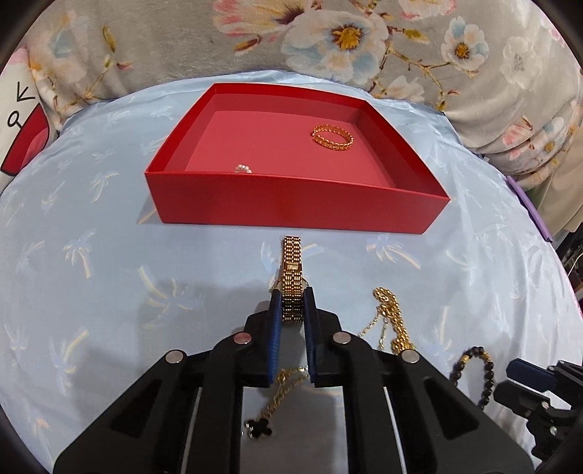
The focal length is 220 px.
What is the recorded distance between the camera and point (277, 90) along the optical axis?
287 millimetres

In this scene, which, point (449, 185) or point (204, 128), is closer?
point (204, 128)

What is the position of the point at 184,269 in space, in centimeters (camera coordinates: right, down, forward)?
(-7.1, 2.2, 13.6)

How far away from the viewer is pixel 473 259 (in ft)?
0.622

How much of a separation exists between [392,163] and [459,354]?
0.224 m

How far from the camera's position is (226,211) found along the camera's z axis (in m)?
0.153

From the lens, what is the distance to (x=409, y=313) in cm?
14.1

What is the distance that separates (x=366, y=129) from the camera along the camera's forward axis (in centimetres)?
30.3

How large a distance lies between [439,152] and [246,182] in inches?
15.85

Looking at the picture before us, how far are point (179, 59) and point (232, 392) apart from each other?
508mm

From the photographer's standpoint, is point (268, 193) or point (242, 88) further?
point (242, 88)

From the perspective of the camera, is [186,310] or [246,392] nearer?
[246,392]

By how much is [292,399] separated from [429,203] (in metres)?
0.176

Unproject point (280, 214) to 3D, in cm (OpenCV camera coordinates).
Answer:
(-0.8, -1.6, 16.1)

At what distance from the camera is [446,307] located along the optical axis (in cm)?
14.7

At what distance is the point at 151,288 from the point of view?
12.2cm

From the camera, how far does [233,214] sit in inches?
6.17

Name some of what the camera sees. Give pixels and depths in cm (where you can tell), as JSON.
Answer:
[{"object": "red box", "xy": [292, 204], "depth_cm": 15.4}, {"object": "gold watch", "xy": [292, 255], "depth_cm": 15.1}, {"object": "black clover charm", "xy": [258, 428]}, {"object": "gold bangle", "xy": [332, 137]}]
